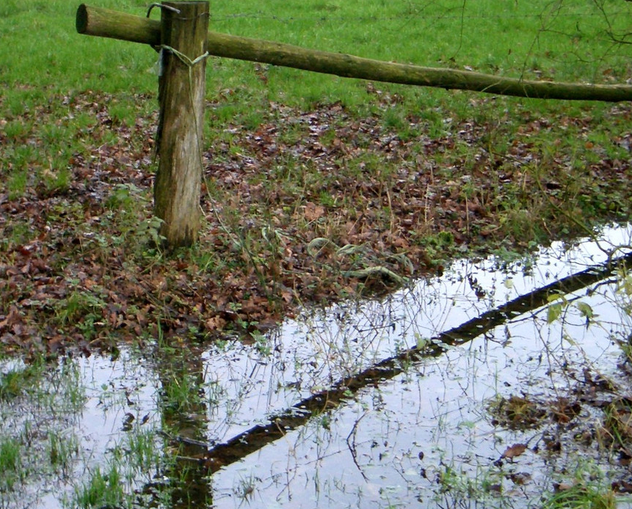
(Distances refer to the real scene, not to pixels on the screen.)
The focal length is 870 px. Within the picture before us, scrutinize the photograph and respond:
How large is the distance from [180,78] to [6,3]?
1111 centimetres

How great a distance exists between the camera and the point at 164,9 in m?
6.59

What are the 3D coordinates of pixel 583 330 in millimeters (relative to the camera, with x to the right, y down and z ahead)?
(1908, 544, 6154)

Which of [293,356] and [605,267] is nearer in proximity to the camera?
[293,356]

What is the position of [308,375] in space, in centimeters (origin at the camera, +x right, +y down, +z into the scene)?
(-4, 77, 568)

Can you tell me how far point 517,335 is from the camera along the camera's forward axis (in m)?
6.16

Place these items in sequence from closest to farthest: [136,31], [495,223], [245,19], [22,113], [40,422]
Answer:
[40,422] < [136,31] < [495,223] < [22,113] < [245,19]

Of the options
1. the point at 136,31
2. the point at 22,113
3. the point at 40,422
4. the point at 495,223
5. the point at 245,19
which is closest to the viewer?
the point at 40,422

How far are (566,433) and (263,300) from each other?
2649mm

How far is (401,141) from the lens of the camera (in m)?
10.0

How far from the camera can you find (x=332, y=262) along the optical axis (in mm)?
7151

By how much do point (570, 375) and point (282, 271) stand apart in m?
2.47

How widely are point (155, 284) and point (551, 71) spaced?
7.66 meters

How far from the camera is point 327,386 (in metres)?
5.54

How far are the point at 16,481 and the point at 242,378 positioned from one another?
5.14ft

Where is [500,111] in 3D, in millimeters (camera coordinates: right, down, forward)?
(2340, -1814, 10832)

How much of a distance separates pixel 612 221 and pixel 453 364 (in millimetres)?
3240

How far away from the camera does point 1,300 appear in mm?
6409

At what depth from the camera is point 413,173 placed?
906cm

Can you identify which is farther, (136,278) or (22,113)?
(22,113)

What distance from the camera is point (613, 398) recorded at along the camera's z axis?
5.11 m

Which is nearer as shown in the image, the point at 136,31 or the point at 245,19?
the point at 136,31

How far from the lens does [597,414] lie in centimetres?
496
